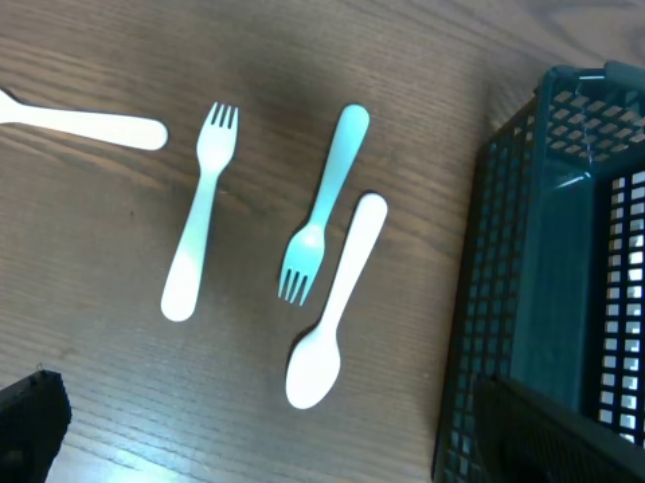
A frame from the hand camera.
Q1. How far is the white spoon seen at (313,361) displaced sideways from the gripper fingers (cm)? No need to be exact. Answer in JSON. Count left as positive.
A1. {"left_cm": -3}

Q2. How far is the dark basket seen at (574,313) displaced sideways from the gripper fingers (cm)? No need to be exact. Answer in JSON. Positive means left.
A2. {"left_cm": -23}

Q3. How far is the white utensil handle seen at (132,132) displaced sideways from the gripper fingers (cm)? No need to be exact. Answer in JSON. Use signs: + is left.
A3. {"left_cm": 9}

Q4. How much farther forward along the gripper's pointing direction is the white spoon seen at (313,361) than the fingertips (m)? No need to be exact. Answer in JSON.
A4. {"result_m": 0.16}

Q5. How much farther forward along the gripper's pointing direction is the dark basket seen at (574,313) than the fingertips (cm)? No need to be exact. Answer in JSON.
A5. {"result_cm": 20}

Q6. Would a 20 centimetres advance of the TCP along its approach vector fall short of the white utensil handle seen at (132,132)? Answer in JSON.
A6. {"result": true}

